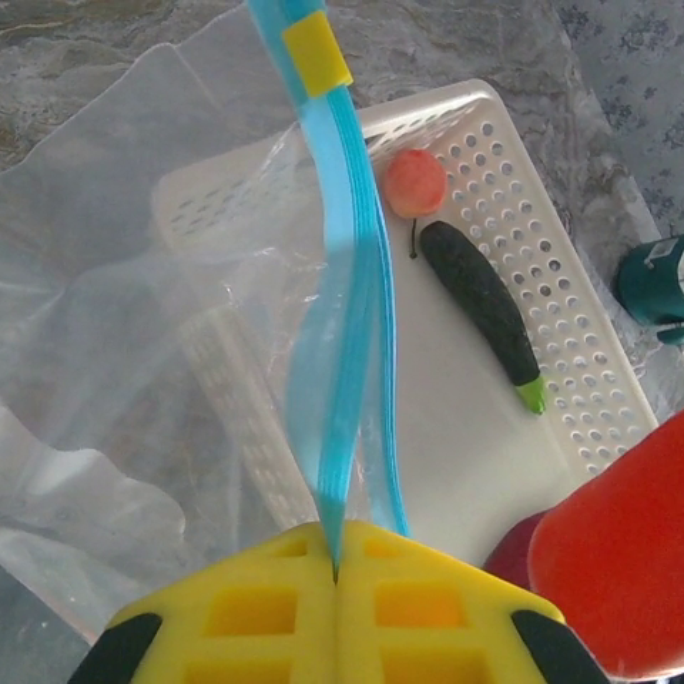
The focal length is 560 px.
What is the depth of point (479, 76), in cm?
49.2
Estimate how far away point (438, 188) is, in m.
0.38
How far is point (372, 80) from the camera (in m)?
0.43
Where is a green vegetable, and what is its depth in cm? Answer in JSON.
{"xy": [463, 270], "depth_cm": 39.1}
